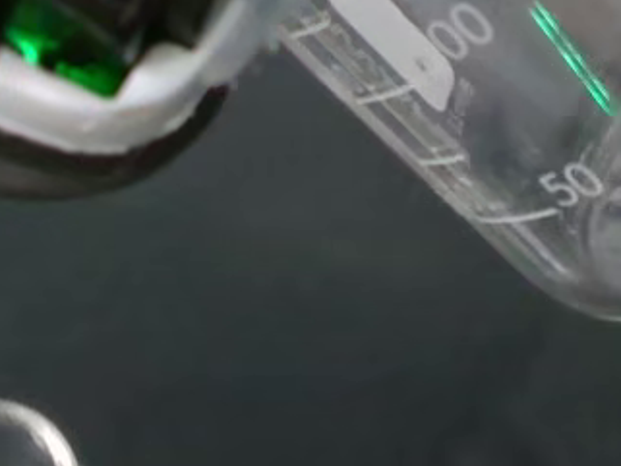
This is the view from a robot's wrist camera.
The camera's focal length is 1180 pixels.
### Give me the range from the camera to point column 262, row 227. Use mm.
372

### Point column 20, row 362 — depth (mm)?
378

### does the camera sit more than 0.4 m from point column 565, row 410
No.

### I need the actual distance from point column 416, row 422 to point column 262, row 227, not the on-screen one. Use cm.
9.5

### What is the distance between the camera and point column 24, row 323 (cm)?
38.9

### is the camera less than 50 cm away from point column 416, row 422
Yes.

